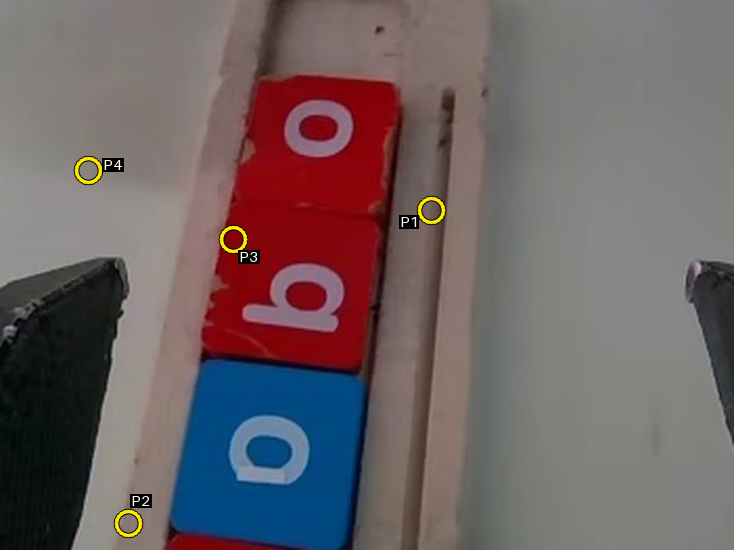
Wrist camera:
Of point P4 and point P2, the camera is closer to point P2.
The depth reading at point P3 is 16.2 cm.
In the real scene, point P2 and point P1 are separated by 8.3 cm, point to point.
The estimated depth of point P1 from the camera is 17.0 cm.
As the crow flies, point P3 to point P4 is 4.3 cm.
